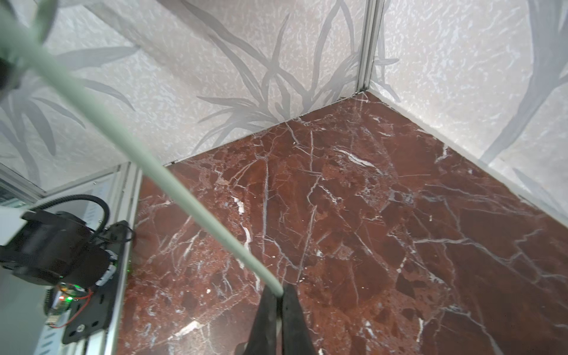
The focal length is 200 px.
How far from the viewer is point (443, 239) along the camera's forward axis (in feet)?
1.064

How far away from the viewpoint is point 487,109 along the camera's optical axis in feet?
1.269

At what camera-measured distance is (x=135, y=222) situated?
454 millimetres

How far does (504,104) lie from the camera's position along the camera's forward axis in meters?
0.361

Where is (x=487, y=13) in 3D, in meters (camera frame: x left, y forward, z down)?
(-0.362, 0.343, -0.265)

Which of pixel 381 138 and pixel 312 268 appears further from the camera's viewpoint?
pixel 381 138

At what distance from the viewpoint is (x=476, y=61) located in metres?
0.380

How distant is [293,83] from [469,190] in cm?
48.7

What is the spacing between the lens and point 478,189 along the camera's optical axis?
0.368 metres

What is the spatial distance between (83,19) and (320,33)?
0.527 meters

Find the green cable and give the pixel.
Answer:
(184, 196)

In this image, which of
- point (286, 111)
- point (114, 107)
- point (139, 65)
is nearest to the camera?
point (139, 65)

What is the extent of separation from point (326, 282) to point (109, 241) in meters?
0.426

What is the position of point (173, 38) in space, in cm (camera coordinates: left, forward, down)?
(23.3, 45.2, -29.9)

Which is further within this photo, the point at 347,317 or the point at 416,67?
the point at 416,67

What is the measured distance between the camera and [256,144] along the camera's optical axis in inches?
21.72

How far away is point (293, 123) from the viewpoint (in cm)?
58.3

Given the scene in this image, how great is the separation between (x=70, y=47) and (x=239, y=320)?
592mm
